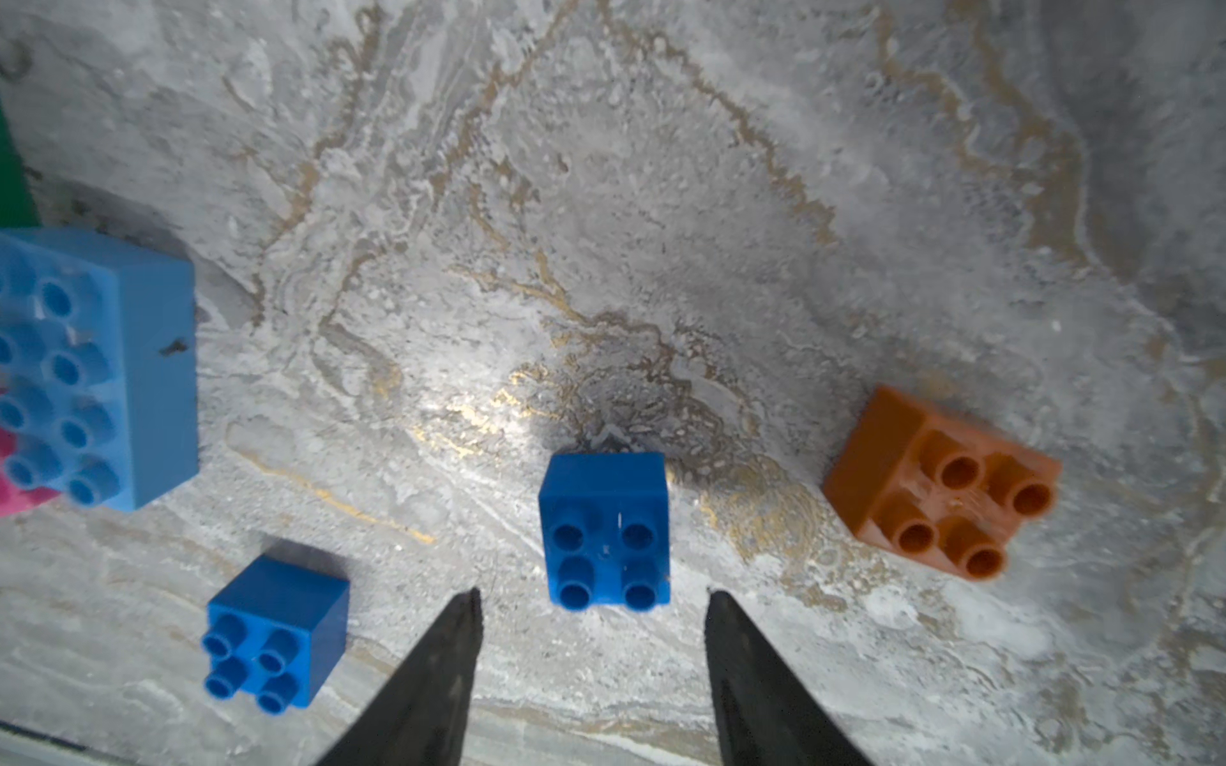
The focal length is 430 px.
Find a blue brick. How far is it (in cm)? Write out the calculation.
Pixel: (603, 531)
Endpoints: (542, 534), (668, 531)
Span in the image = sqrt((668 - 542)**2 + (534 - 531)**2) = 126 px
Physical span ~ 2.9 cm
Distance from the camera = focal length * physical span / span in the image = 430 * 2.9 / 126 = 9.9 cm
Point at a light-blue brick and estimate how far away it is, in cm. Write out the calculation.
Pixel: (93, 367)
Endpoints: (99, 233), (99, 505)
Span in the image = 505 - 233 = 272 px
Physical span ~ 6.5 cm
Distance from the camera = focal length * physical span / span in the image = 430 * 6.5 / 272 = 10.3 cm
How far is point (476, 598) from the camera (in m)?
0.094
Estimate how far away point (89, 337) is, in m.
0.102
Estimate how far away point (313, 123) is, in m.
0.101
